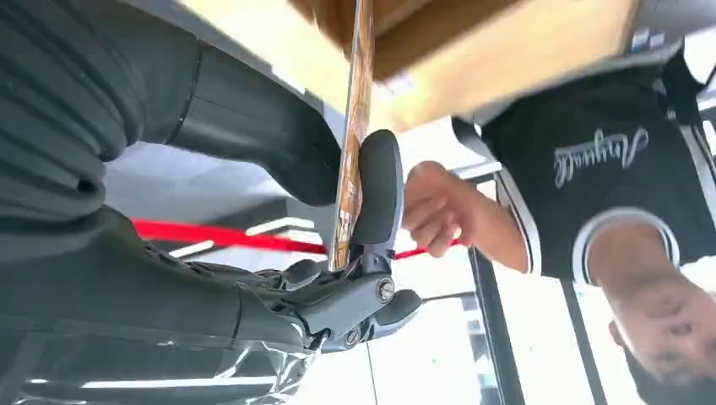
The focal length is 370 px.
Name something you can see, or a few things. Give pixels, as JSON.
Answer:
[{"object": "thin card", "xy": [349, 152]}]

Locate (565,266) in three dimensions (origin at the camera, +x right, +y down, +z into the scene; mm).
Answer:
(437, 129, 767)

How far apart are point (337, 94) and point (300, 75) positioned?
0.069 m

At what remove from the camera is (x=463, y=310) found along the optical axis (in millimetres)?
3522

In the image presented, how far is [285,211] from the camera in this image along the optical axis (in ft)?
11.268

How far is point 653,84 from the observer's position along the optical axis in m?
0.806

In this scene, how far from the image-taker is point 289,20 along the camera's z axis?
14.46 inches

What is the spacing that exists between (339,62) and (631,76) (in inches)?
28.39

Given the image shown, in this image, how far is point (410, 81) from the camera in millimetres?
502

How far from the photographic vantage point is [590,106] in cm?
77.9

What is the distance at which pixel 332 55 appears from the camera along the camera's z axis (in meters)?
0.430

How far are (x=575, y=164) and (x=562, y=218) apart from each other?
0.117 m

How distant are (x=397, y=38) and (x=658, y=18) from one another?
1.351 feet

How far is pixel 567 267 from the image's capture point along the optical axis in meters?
0.765

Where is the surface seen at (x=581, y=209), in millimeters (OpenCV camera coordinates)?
(465, 9, 758)
